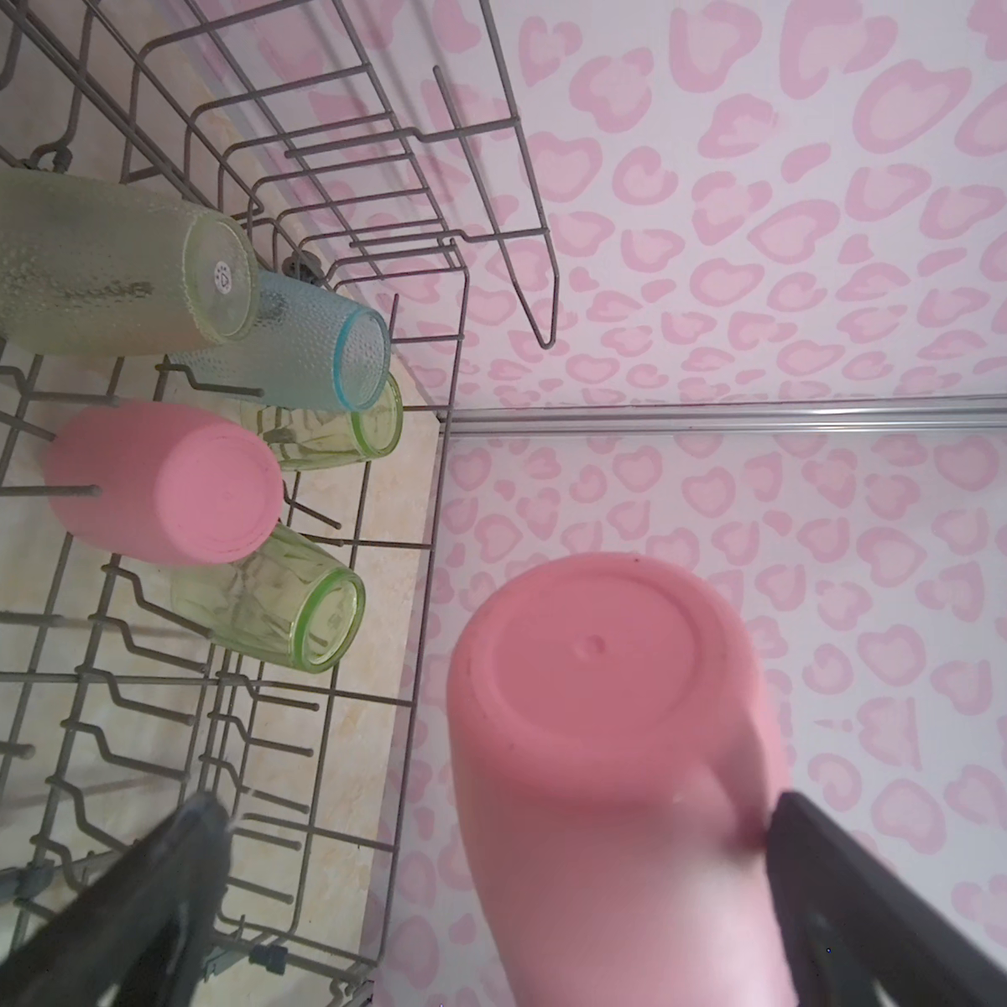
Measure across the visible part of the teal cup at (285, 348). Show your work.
Real span ≈ 6.9 cm
Edge pixels: (269, 405), (304, 282)
Span in the image = √((304 - 269)² + (405 - 282)²) = 128 px
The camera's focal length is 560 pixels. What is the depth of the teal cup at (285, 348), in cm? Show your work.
Depth = focal length × real span / span in the image = 560 × 6.9 / 128 = 30.2 cm
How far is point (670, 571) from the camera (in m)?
0.110
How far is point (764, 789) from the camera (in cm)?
9.3
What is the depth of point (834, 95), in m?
0.426
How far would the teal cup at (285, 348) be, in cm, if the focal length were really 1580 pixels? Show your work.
Depth = focal length × real span / span in the image = 1580 × 6.9 / 128 = 85.2 cm
